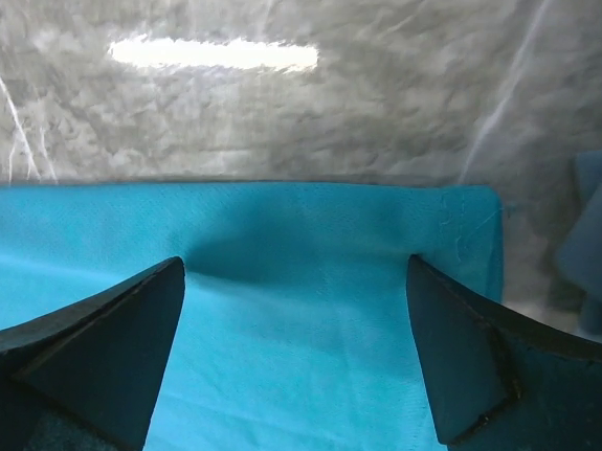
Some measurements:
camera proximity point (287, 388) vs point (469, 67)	Point (469, 67).
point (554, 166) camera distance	126 millimeters.
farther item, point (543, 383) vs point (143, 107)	Point (143, 107).
